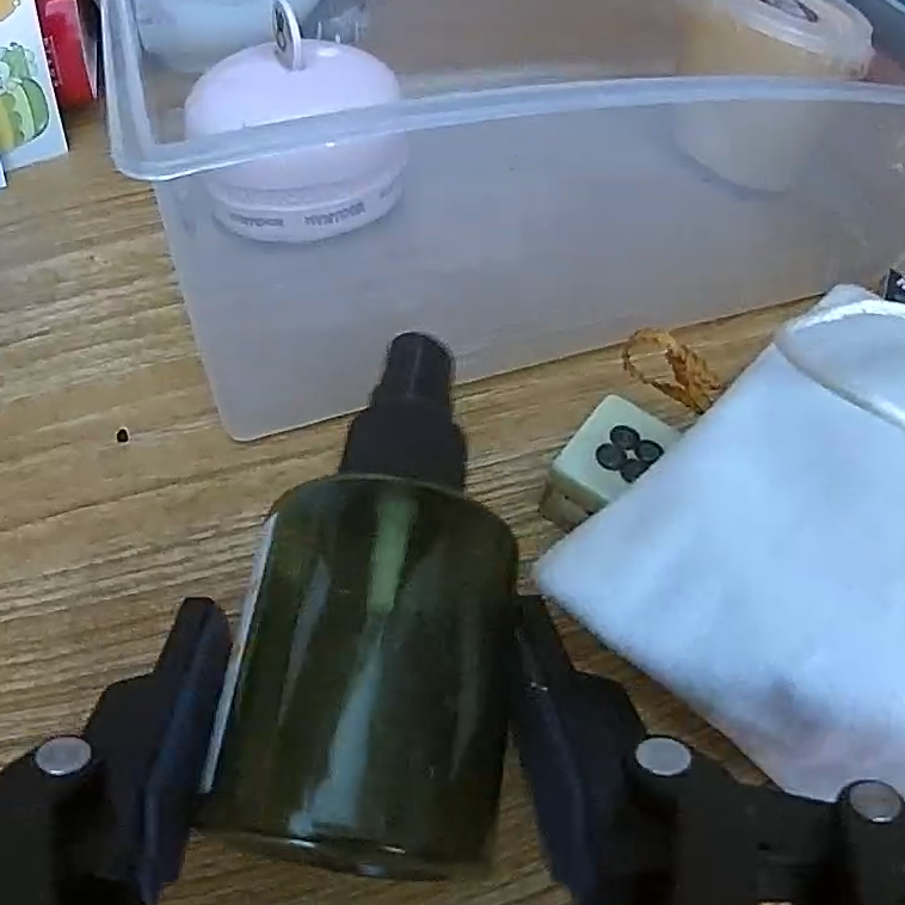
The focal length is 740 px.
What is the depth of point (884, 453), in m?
0.091
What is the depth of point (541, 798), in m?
0.080
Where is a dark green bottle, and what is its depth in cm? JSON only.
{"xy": [363, 707], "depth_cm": 8.3}
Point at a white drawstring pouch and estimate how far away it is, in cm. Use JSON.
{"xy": [827, 573], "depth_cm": 8.3}
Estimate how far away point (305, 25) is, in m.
0.235
